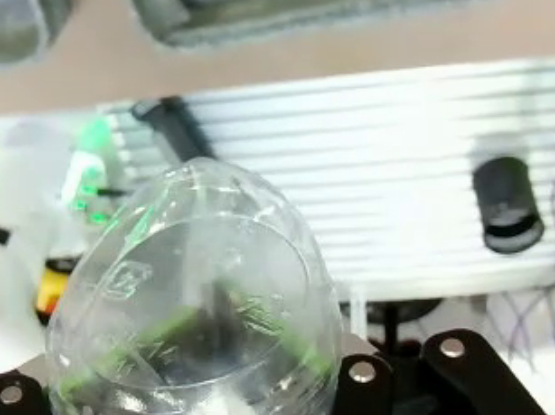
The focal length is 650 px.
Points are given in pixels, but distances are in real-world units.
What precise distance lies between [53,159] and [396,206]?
0.458 metres

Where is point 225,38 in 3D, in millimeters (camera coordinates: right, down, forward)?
(-37, -124, 479)

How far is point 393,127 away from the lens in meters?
0.808

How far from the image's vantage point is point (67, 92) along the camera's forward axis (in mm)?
611

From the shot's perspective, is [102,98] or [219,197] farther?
[102,98]

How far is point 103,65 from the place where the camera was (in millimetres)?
589

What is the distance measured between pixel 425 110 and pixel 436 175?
0.107 metres

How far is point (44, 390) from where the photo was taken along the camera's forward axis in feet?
0.349

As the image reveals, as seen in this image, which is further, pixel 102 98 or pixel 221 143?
pixel 221 143

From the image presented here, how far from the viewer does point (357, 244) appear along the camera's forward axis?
957 mm

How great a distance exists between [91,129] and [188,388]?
75.6 cm

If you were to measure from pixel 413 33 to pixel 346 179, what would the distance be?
1.114 ft

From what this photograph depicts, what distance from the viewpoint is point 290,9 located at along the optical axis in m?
0.479

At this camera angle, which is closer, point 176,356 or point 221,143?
point 176,356

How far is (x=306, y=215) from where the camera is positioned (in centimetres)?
91.9

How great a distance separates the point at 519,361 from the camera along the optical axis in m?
0.984

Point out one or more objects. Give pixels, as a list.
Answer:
- cup [194, 345]

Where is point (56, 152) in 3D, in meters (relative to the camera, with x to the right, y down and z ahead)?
(-0.279, -0.068, 0.812)
